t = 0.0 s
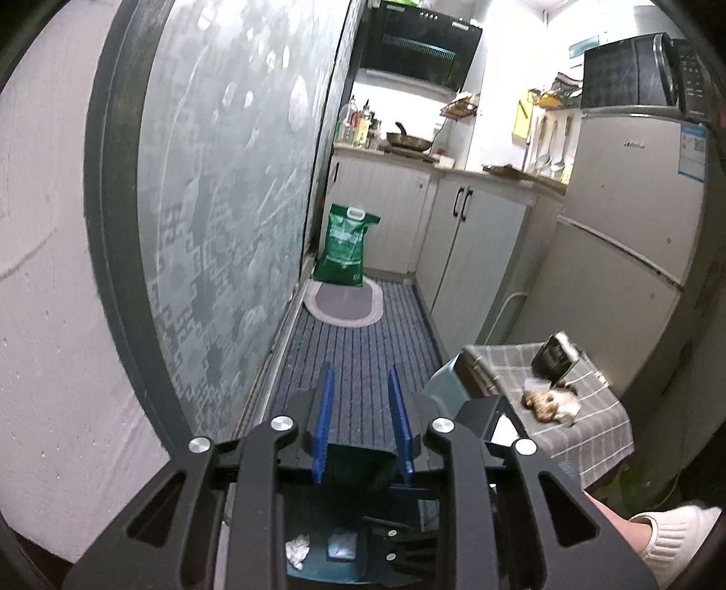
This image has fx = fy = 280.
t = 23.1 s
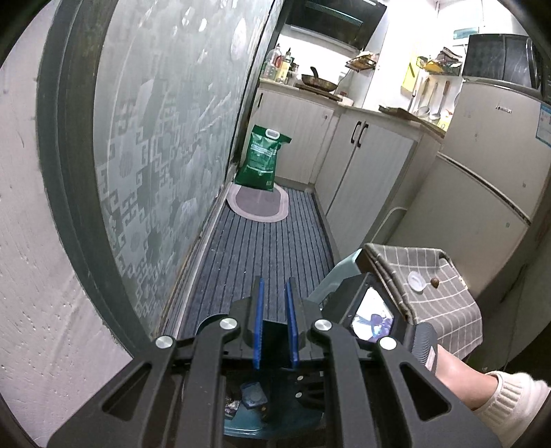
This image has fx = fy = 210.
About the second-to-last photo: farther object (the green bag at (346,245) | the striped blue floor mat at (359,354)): green bag
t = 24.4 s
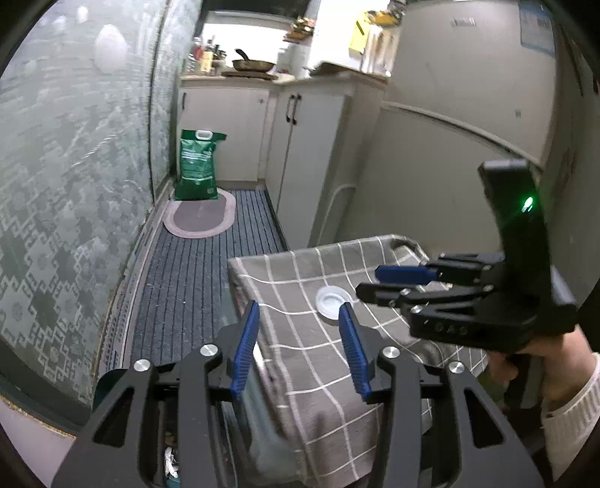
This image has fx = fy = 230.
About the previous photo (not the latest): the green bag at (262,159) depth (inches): 53.8
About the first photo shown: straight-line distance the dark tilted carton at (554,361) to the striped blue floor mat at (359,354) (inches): 30.8
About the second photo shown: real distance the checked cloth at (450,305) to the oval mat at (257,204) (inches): 44.4
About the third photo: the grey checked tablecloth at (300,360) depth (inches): 6.8
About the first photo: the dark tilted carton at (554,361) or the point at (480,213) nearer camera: dark tilted carton at (554,361)
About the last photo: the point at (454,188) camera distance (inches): 11.5
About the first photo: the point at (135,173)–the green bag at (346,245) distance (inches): 52.0
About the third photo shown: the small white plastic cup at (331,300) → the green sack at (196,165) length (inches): 48.1
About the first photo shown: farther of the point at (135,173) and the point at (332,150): point at (332,150)
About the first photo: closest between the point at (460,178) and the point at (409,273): point at (460,178)
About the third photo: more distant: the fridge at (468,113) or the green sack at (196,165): green sack
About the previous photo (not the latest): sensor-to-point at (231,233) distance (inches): 39.1
